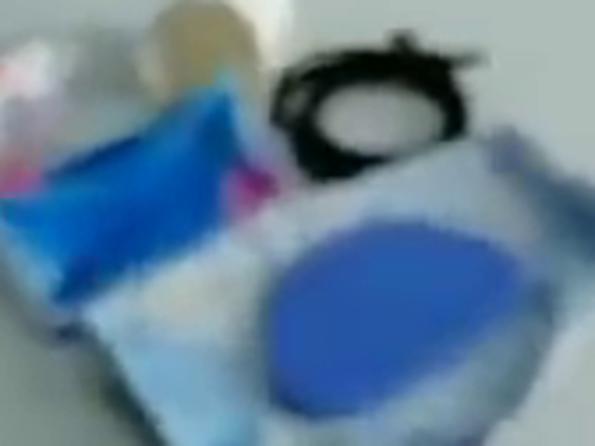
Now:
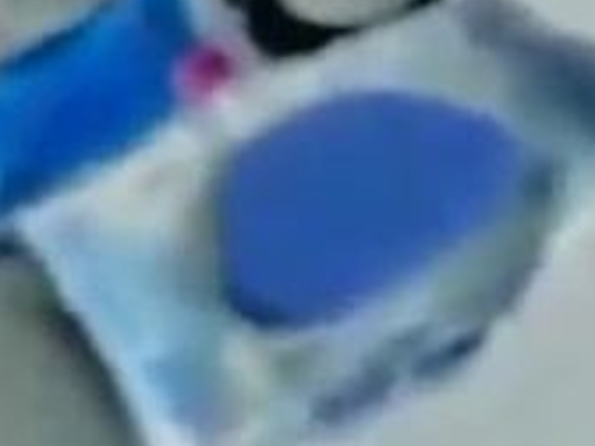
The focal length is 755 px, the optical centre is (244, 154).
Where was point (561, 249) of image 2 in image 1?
[561, 360]
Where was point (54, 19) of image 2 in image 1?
[115, 128]
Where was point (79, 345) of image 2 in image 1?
[142, 426]
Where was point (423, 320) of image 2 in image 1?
[440, 417]
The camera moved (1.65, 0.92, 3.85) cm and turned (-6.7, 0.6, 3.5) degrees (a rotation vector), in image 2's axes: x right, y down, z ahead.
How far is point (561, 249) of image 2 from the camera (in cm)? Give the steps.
In image 1: (561, 360)
Lens distortion: too large to triangulate
Depth by eye ≈ 22.4 cm
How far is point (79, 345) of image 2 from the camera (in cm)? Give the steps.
In image 1: (142, 426)
Lens distortion: too large to triangulate
Depth by eye ≈ 23.6 cm
